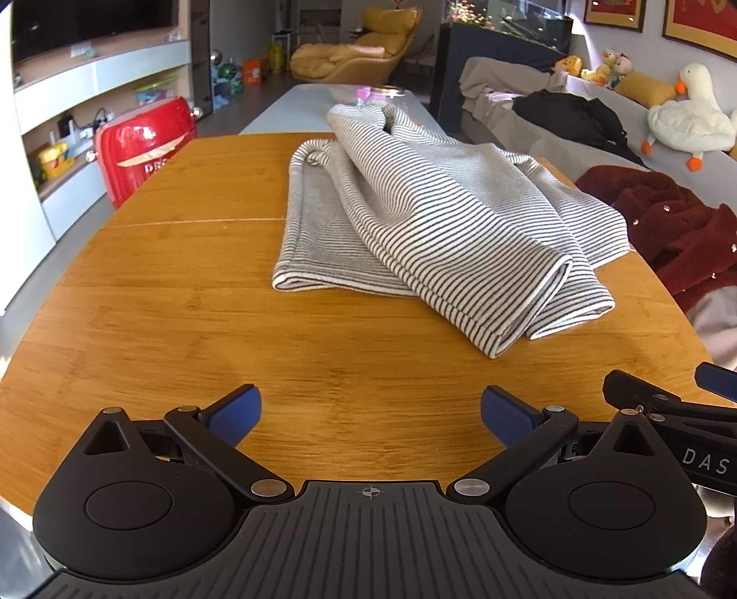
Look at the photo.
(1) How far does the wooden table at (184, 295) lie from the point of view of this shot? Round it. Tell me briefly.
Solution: 21 cm or so.
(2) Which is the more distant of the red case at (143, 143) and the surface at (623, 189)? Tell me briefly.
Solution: It would be the surface at (623, 189).
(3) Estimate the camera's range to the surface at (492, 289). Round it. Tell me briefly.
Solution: Somewhere near 20 cm.
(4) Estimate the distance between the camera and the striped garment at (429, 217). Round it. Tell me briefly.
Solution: 23 cm from the camera.
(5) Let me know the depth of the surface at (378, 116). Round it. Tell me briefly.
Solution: Looks like 41 cm.
